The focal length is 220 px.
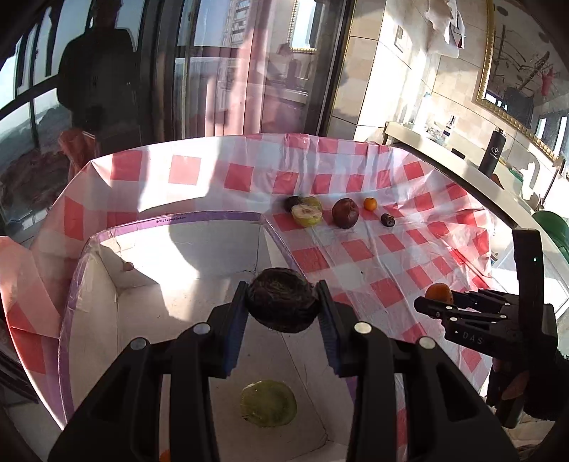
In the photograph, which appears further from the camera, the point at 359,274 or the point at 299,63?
the point at 299,63

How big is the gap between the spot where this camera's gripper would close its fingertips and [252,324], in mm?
186

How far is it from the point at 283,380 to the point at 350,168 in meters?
0.507

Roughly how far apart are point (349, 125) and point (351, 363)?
0.702 m

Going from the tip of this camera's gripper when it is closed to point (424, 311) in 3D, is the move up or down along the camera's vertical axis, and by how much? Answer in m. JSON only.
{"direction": "down", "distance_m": 0.049}

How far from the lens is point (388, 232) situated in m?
0.508

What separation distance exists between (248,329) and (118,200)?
0.302 meters

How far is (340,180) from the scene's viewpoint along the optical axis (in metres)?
0.556

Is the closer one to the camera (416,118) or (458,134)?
(416,118)

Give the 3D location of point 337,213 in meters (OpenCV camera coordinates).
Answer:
(0.118, -0.045, 0.469)

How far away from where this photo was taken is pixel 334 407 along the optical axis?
17.1 cm

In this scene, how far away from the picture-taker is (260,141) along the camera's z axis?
0.400 m

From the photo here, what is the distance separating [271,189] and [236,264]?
0.211 m

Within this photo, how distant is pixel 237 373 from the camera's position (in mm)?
230

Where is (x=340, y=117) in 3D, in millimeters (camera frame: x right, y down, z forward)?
(184, -379, 625)

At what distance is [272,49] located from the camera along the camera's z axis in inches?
19.32

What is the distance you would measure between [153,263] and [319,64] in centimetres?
73.4

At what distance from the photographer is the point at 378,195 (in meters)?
0.612

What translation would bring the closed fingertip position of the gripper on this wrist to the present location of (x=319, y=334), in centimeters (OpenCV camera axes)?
(3.6, 6.5, 6.9)

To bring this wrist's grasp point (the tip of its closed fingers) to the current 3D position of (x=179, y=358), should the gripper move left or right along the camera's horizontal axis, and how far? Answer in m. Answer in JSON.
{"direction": "left", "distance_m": 0.034}

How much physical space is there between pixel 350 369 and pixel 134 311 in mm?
319

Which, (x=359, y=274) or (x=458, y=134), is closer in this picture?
(x=359, y=274)

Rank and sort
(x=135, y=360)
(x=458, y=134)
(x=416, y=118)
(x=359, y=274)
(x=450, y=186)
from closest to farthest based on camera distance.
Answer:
(x=135, y=360)
(x=359, y=274)
(x=450, y=186)
(x=416, y=118)
(x=458, y=134)

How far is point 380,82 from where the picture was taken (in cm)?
53.2

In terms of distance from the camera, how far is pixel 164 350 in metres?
0.067

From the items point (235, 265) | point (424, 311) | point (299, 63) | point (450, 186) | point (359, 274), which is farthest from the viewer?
point (299, 63)

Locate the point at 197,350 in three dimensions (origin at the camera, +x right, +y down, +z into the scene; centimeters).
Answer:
(-2.9, 3.9, 6.3)
